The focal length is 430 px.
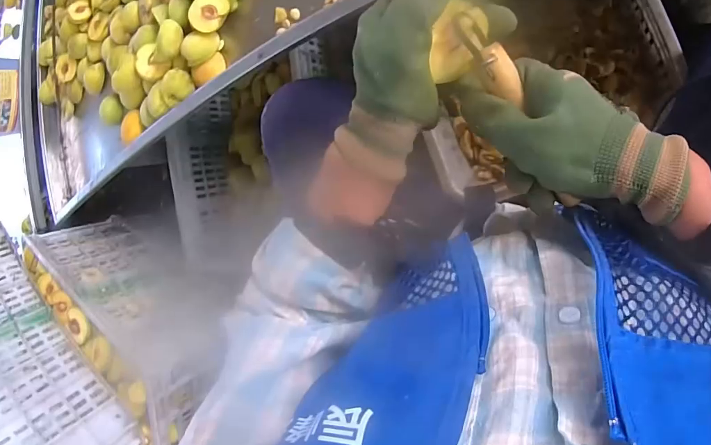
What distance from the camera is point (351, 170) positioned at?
0.28m

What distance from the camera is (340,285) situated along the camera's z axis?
0.961 ft

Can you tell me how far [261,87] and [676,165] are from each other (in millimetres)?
828

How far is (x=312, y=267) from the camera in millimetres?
288

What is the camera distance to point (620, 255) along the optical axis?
203 millimetres

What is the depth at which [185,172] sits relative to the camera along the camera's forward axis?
2.756 ft

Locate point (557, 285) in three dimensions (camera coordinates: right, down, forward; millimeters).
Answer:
(112, 37, 220)

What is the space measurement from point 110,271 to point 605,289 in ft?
2.80

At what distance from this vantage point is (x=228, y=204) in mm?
909

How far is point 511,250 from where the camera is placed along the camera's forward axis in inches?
10.19

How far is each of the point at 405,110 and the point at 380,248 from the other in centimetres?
10.9

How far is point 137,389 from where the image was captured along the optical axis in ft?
1.82

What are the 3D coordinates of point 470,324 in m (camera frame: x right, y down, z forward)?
(0.058, 0.054, 0.213)

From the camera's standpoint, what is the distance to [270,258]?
309 millimetres

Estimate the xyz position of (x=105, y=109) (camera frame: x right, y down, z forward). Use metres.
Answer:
(-0.471, -0.192, 0.670)
